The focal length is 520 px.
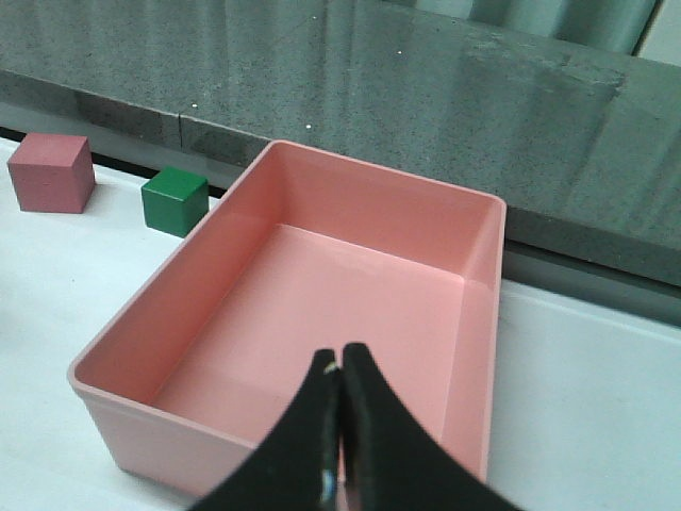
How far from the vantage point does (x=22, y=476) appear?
348 millimetres

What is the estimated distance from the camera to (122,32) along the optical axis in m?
0.713

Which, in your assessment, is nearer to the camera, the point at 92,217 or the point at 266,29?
the point at 92,217

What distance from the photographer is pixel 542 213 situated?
0.507 m

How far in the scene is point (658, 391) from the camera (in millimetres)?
477

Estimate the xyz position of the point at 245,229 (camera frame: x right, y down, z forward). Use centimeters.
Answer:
(-8.7, -1.3, 49.6)

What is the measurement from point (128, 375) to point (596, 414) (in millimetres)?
376

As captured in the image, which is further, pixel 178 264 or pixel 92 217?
pixel 92 217

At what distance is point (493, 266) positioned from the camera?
438 millimetres

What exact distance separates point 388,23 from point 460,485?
3.153ft

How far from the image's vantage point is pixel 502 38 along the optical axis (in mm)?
950

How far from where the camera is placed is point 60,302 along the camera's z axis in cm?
46.7

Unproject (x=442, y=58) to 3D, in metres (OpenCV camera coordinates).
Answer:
(0.165, -0.290, 0.827)

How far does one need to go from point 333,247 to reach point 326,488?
0.500 meters

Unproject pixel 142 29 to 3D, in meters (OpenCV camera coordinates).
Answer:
(-0.271, -0.297, 0.733)

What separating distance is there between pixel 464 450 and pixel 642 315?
0.331 meters

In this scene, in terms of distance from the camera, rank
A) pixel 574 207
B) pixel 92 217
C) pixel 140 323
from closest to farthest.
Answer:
pixel 140 323, pixel 574 207, pixel 92 217

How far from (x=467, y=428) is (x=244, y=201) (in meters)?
0.268

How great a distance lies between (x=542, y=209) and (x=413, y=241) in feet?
0.423

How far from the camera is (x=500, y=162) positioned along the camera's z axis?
22.83 inches

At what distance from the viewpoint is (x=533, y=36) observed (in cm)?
98.9

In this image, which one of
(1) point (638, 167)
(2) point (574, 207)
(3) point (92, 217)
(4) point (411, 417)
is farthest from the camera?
(1) point (638, 167)
